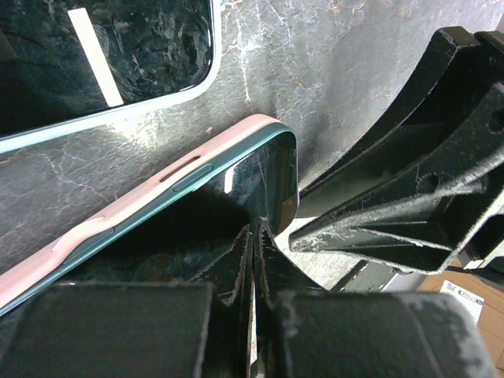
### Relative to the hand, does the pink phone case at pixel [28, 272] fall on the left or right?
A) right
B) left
B) left

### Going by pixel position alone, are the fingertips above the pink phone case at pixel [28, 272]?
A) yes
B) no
A) yes

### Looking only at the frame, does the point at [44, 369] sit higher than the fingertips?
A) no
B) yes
A) no

